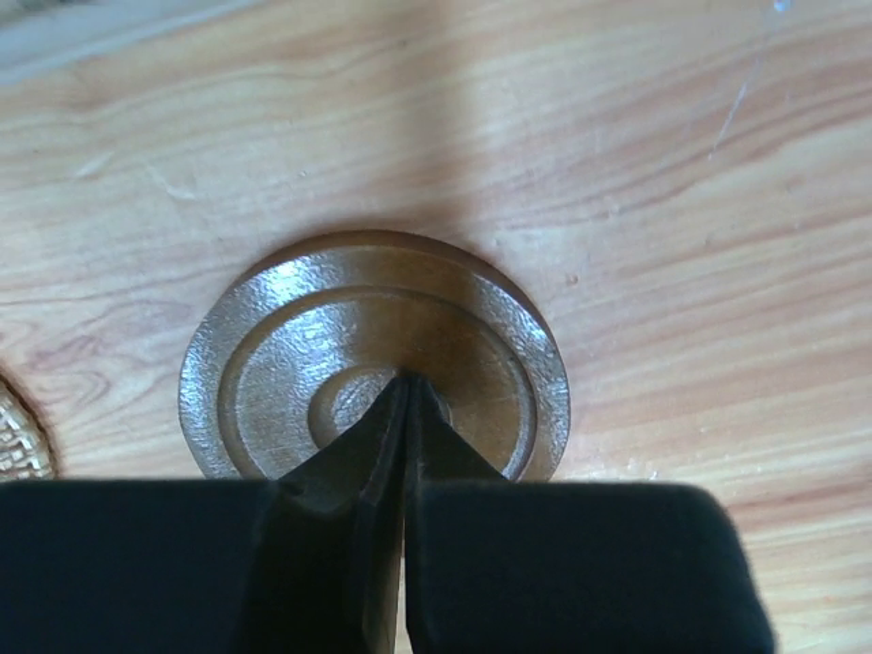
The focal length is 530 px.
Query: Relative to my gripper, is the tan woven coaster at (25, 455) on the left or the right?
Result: Left.
